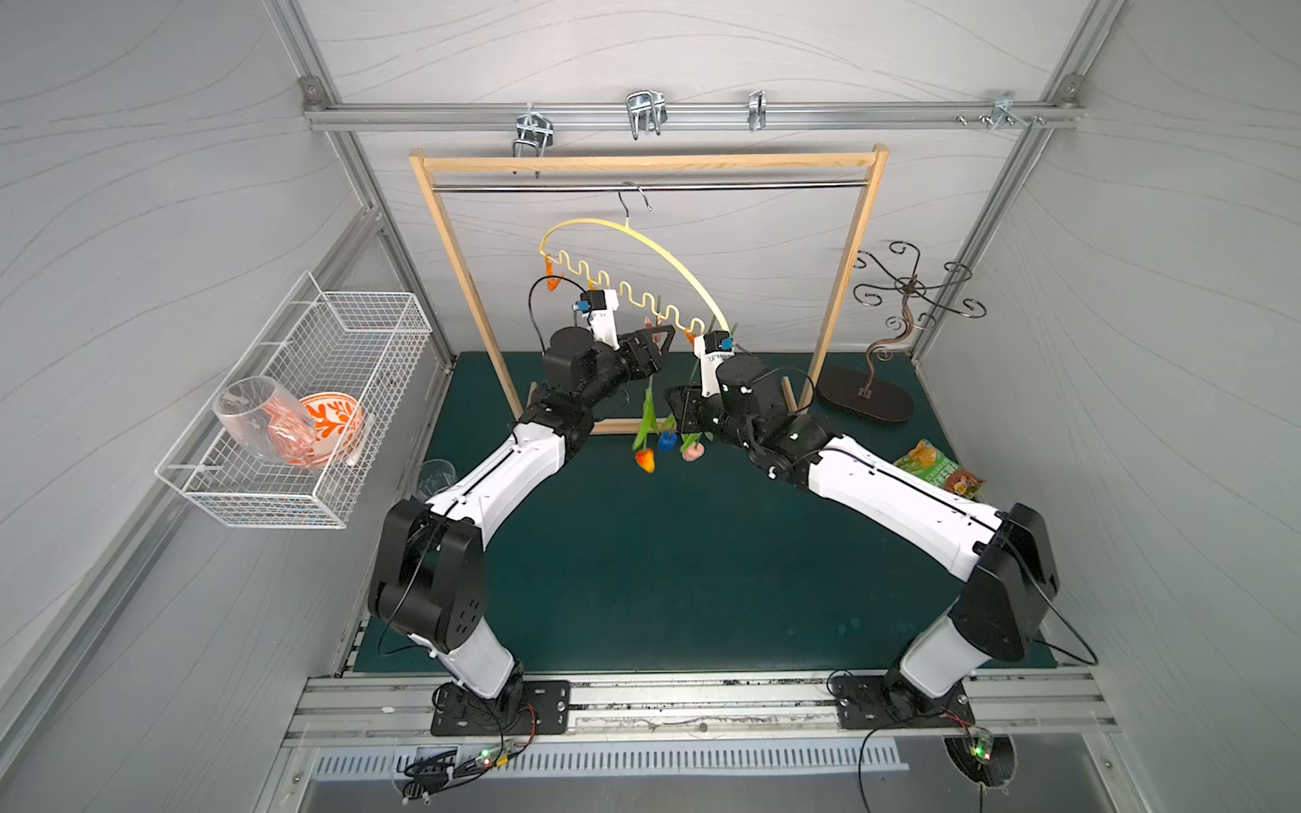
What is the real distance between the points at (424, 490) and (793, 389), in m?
0.806
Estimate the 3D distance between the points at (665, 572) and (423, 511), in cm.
50.9
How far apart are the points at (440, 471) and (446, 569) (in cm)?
56.0
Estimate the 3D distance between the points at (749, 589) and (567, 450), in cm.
45.0
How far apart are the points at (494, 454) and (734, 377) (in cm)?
29.3
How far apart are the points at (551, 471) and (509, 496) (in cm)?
8.3
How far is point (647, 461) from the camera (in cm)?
91.7
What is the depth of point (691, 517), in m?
0.957
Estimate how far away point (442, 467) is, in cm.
94.2
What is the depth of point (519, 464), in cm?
55.9
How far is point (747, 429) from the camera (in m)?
0.601
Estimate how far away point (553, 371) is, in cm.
63.2
